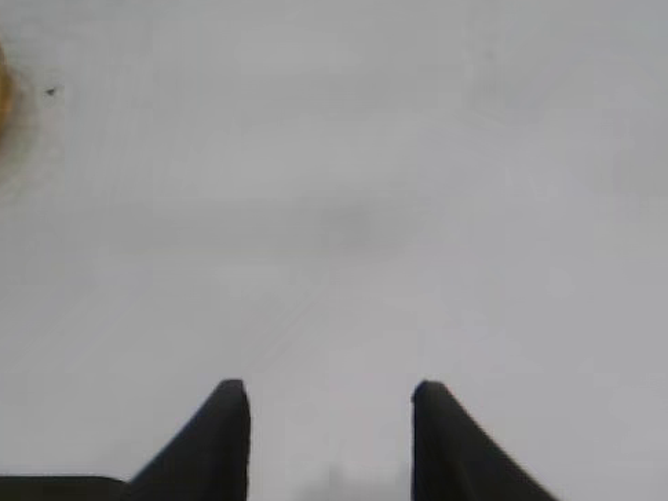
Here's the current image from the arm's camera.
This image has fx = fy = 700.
Depth-wise, the spot at (x=57, y=373) exceeds the spot at (x=484, y=482) by 25.6 cm.
Taking depth into account, the spot at (x=102, y=236) and the spot at (x=442, y=13) are 22.2 cm apart.
The range from the camera to the spot at (x=313, y=280) is 35.2 cm.
Seen from the camera, the spot at (x=102, y=236) lies at a depth of 36.6 cm.
The distance of the spot at (x=484, y=482) from the spot at (x=422, y=231) is about 27.3 cm.
The depth of the spot at (x=299, y=44) is 39.7 cm.
